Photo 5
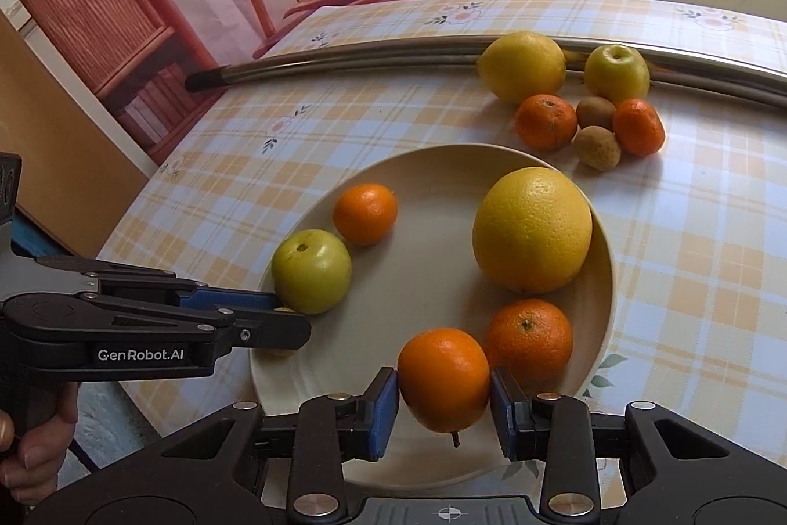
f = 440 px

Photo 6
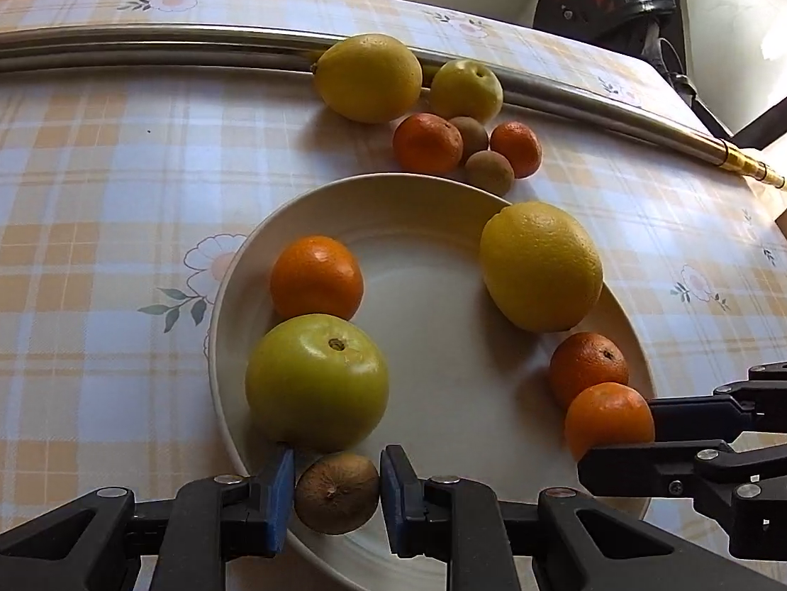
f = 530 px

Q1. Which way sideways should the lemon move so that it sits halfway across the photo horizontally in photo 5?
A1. Left

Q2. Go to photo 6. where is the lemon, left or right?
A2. Right

